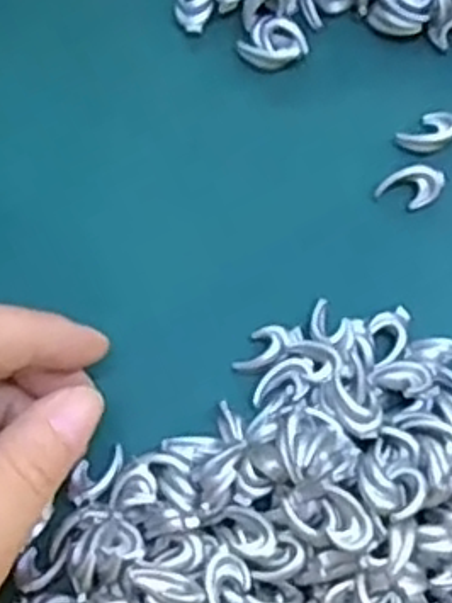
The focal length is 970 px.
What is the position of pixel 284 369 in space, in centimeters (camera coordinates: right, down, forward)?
(1.7, 2.0, 28.0)

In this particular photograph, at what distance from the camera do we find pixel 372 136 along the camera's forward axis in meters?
0.304

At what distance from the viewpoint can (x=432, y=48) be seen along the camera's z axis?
31.0cm

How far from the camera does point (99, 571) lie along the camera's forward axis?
256 mm

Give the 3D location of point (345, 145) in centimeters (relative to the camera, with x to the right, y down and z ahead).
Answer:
(3.7, -4.8, 30.4)

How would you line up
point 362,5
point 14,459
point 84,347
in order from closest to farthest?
1. point 14,459
2. point 84,347
3. point 362,5

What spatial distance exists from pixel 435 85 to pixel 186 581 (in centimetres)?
17.0

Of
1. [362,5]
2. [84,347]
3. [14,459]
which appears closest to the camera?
[14,459]

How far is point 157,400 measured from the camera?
11.19 inches

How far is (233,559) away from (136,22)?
0.171m

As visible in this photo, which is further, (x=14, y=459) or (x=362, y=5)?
(x=362, y=5)

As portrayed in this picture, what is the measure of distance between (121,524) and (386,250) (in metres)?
0.114

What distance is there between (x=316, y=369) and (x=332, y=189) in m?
0.060

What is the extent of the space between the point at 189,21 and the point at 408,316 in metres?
0.116

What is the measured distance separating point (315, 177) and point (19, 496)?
0.137 m

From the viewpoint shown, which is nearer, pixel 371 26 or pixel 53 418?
pixel 53 418

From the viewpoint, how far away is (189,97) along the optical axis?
309 millimetres

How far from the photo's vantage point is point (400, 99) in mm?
306

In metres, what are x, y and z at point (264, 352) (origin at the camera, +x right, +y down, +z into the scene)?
(0.011, 0.015, 0.284)

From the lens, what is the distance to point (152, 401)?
0.932 feet

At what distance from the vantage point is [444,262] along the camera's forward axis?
29.4 centimetres

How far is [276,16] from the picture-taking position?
0.308 meters
